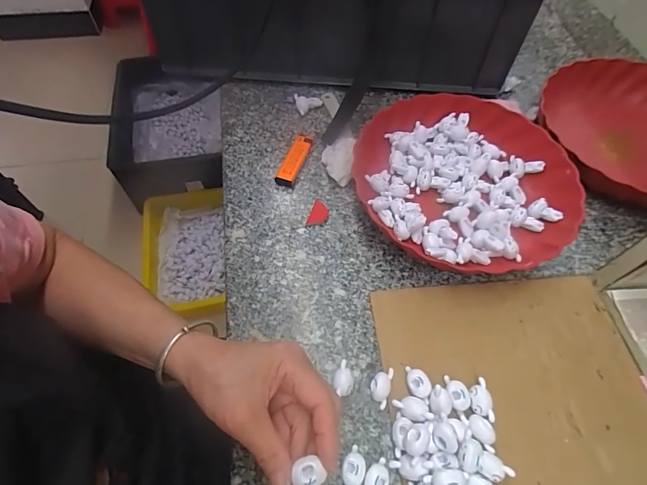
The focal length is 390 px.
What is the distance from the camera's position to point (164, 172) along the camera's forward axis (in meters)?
1.254

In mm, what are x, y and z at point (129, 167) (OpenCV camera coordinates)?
(-615, -238, 1231)

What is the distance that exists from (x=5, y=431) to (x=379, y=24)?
533mm

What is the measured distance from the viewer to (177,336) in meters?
0.292

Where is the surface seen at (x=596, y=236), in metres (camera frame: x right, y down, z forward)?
(0.312, -0.007, 0.443)

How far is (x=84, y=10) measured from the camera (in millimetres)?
1850

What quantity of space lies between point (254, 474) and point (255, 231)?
23.5 cm

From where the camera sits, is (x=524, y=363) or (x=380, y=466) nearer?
(x=380, y=466)

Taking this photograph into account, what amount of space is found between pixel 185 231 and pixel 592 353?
1.151 meters

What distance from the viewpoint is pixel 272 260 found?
0.417m

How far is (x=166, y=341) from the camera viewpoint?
0.957ft

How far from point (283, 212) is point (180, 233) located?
35.92 inches

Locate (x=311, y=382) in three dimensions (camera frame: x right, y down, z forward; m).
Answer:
(-0.008, 0.094, 0.260)

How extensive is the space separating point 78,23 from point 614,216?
2350 millimetres

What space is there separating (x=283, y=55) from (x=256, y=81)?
0.057 metres

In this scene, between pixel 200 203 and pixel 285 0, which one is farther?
pixel 200 203

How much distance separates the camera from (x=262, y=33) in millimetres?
530

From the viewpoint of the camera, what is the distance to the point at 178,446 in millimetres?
394

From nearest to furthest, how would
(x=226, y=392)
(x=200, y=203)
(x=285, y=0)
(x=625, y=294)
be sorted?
(x=226, y=392), (x=625, y=294), (x=285, y=0), (x=200, y=203)

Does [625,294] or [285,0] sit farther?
[285,0]

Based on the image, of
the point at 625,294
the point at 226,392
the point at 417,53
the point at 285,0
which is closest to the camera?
the point at 226,392

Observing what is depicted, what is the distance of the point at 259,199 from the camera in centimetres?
46.1

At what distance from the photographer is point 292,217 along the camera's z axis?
447 mm
